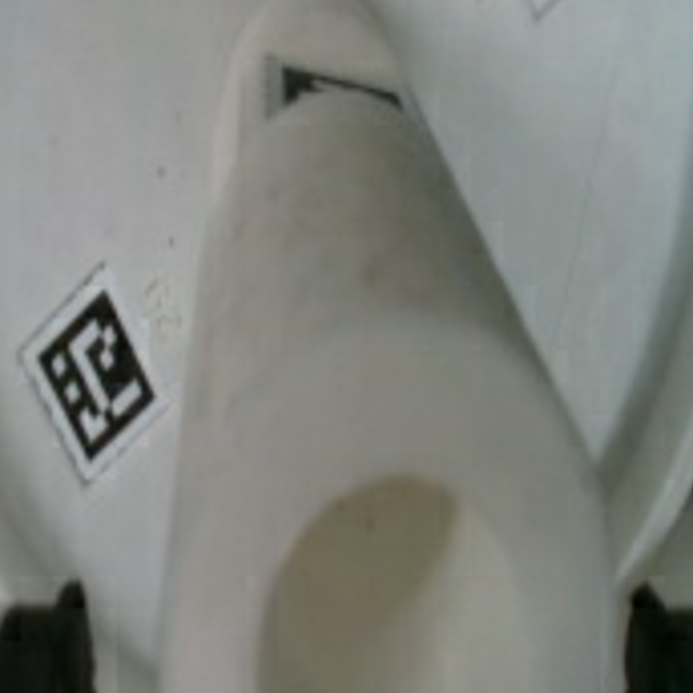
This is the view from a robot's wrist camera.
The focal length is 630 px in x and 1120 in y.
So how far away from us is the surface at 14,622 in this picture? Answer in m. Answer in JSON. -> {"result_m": 0.074}
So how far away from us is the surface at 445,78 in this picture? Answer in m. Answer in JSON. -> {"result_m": 0.140}
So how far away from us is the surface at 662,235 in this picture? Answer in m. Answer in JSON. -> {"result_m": 0.153}
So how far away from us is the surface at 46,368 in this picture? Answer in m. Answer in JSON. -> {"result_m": 0.147}
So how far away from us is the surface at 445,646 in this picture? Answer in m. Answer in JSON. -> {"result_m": 0.070}
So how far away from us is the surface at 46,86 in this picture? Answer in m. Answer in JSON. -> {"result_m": 0.132}
